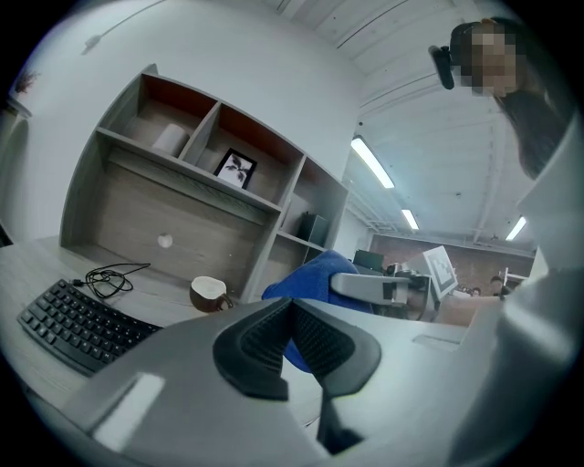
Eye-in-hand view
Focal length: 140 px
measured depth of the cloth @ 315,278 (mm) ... 160
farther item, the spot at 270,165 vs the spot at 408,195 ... spot at 408,195
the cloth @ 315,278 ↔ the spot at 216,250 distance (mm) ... 410
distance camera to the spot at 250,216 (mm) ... 479
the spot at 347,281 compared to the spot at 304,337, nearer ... spot at 304,337
